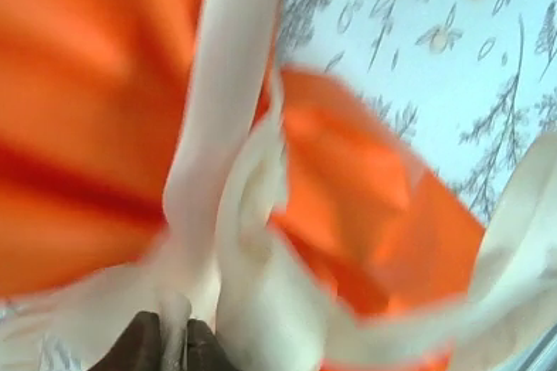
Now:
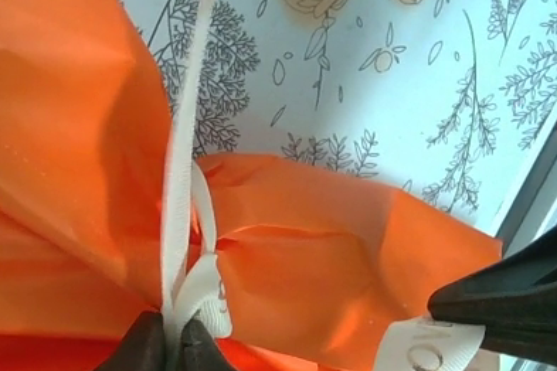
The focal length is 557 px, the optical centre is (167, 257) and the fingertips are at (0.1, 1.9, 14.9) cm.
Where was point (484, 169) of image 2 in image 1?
[505, 182]
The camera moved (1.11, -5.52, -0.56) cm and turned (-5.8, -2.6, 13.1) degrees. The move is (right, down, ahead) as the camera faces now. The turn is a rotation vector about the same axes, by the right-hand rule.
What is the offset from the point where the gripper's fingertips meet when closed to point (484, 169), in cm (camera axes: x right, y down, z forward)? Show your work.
In image 1: (505, 182)
Lens distortion: small
Without the rotation = (505, 182) rotated by (5.8, 2.6, -13.1) degrees = (516, 38)
Disparity in y = 38 - 169 = -131 px
Pixels from centre = 38 - 257 = -219 px
Depth = (focal length * move down - pixels from centre * move ahead) / disparity = (557 * (-5.52) - (-219) * (-0.56)) / (-131) = (-3074.64 - 122.64) / (-131) = -3197.28 / (-131) = 24.4 cm
Right of the camera = (x - centre x) * depth / focal length = (484 - 167) * 24.4 / 557 = 13.9 cm
Down from the camera = (y - centre y) * depth / focal length = (169 - 257) * 24.4 / 557 = -3.9 cm
Offset = (right, down, depth) - fingertips = (13.9, -3.9, 24.4) - (0.1, 1.9, 14.9) = (13.8, -5.8, 9.5) cm
Between the fingers? no
